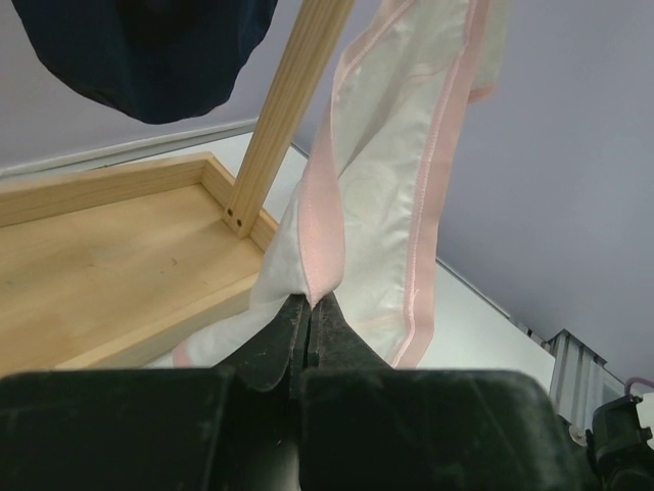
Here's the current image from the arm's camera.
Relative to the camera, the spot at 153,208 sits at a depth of 54 centimeters.
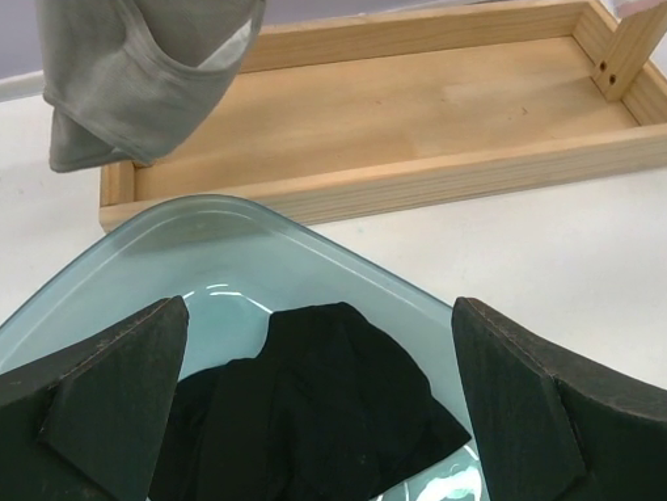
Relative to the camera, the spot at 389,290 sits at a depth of 37 centimeters.
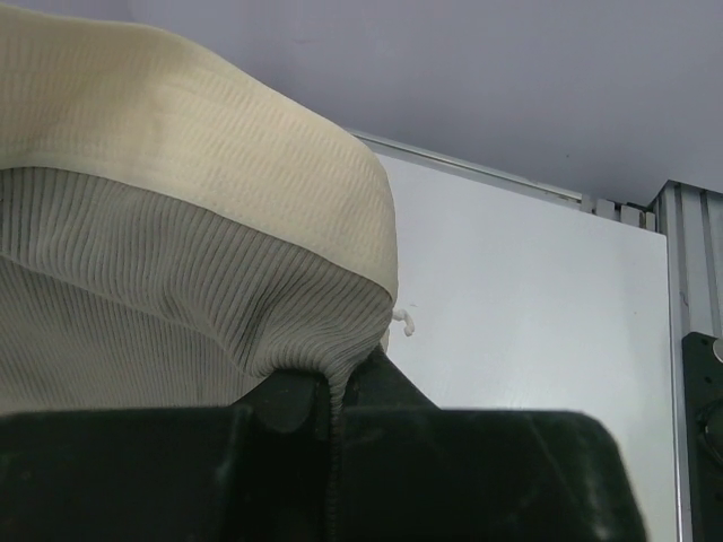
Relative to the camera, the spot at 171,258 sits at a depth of 10 centimeters.
